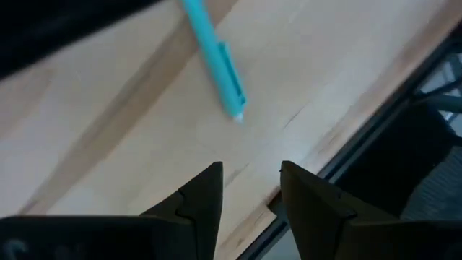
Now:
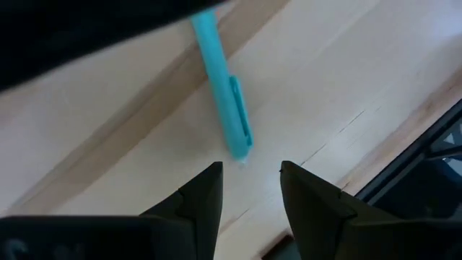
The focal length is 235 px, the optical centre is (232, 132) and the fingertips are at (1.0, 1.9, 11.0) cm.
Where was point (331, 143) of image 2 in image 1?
[317, 97]
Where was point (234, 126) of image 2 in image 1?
[227, 88]
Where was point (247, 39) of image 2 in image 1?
[229, 9]
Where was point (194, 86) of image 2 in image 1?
[189, 54]
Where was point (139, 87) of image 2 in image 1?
[143, 59]
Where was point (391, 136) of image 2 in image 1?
[372, 87]
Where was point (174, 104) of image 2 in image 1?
[174, 71]
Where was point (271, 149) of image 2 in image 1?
[263, 105]
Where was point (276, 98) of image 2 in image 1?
[261, 60]
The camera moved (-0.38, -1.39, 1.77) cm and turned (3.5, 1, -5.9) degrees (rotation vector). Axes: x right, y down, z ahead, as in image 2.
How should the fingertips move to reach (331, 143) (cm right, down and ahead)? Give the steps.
Match in image 1: (317, 97)
Lens distortion: small
With the camera's turn undone = (317, 97) rotated by (-3.5, -1, 5.9) degrees = (314, 120)
Shift in y = 120 - 143 = -23 px
Pixels from centre = 120 - 132 = -12 px
Depth = (focal length * move down - pixels from centre * move ahead) / shift = (235 * (-1.39) - (-12) * 1.77) / (-23) = (-326.65 - (-21.24)) / (-23) = -305.41 / (-23) = 13.3 cm
Right of the camera = (x - centre x) * depth / focal length = (331 - 232) * 13.3 / 235 = 5.6 cm
Down from the camera = (y - centre y) * depth / focal length = (143 - 132) * 13.3 / 235 = 0.6 cm
From the fingertips = (right, down, depth) - fingertips = (5.6, 0.6, 13.3) - (1.0, 1.9, 11.0) = (4.6, -1.3, 2.3) cm
Would closing now pinch that exact spot? no
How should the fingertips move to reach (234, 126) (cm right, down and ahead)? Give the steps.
Match in image 1: (227, 88)
Lens distortion: small
With the camera's turn undone = (227, 88) rotated by (-3.5, -1, 5.9) degrees = (227, 102)
Shift in y = 102 - 126 = -24 px
Pixels from centre = 102 - 132 = -30 px
Depth = (focal length * move down - pixels from centre * move ahead) / shift = (235 * (-1.39) - (-30) * 1.77) / (-24) = (-326.65 - (-53.1)) / (-24) = -273.55 / (-24) = 11.4 cm
Right of the camera = (x - centre x) * depth / focal length = (234 - 232) * 11.4 / 235 = 0.1 cm
Down from the camera = (y - centre y) * depth / focal length = (126 - 132) * 11.4 / 235 = -0.3 cm
From the fingertips = (right, down, depth) - fingertips = (0.1, -0.3, 11.4) - (1.0, 1.9, 11.0) = (-0.9, -2.2, 0.4) cm
Would closing now pinch that exact spot? no
